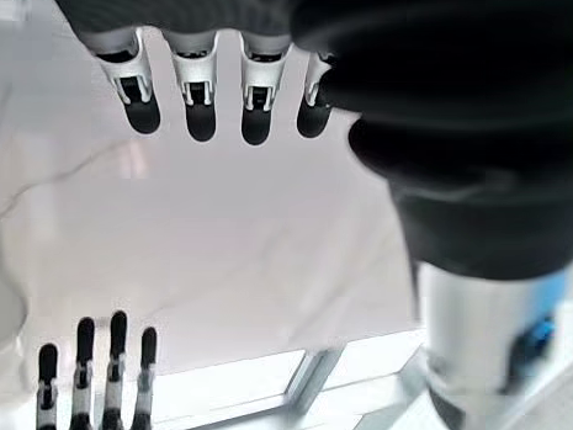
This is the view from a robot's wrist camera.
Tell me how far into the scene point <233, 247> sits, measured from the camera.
That's 87.5 cm.
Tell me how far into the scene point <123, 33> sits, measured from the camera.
That's 9.4 cm.
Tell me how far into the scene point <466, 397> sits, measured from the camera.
That's 15.9 cm.
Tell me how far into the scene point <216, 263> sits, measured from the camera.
That's 88.2 cm.
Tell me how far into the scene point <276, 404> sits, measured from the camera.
That's 215.9 cm.
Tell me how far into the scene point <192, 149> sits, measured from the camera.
That's 69.4 cm.
